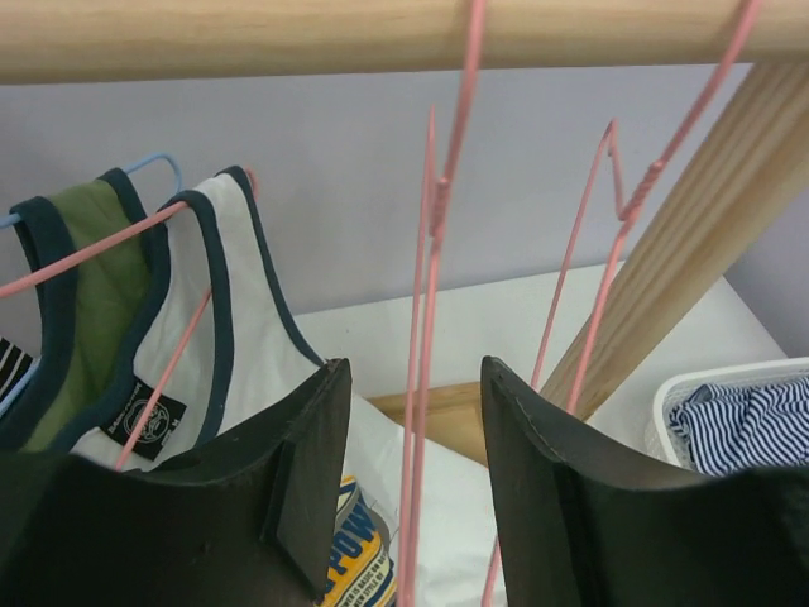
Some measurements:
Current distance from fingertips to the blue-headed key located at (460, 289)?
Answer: not in frame
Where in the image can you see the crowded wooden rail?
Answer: (253, 32)
